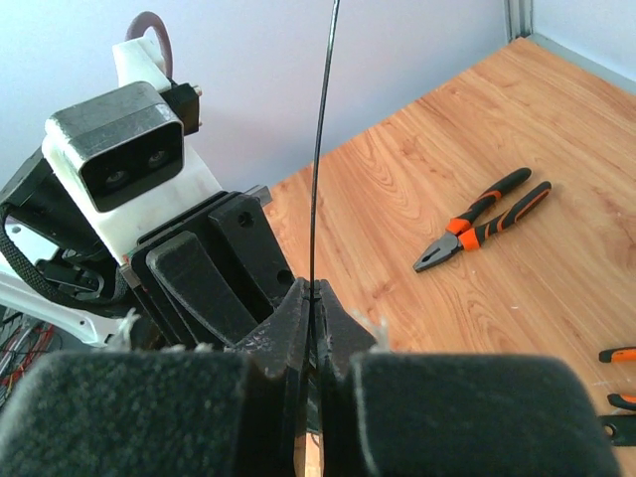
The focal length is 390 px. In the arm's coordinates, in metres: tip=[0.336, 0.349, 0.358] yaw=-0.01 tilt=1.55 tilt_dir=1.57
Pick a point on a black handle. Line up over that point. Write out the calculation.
Black handle: at (460, 224)
Spot straight below the gripper: (447, 447)
Error right in the image ≈ 0.074 m
Error up in the image ≈ 0.250 m
Image right, in the arm's axes = (cos(yaw), sin(yaw)) = (cos(-0.01), sin(-0.01)) = (1.000, -0.010)
Image up, in the arm's axes = (-sin(yaw), cos(yaw)) = (0.010, 1.000)
Move = error right × image right + error up × image up = 0.074 × (1.000, -0.010) + 0.250 × (0.010, 1.000) = (0.076, 0.249) m
New position = tip + move = (0.336, 0.349) + (0.076, 0.249) = (0.412, 0.598) m
Distance to move = √(0.076² + 0.249²) = 0.260 m
Lined up before moving (within 0.02 m)? 0.260 ≥ 0.02, so no
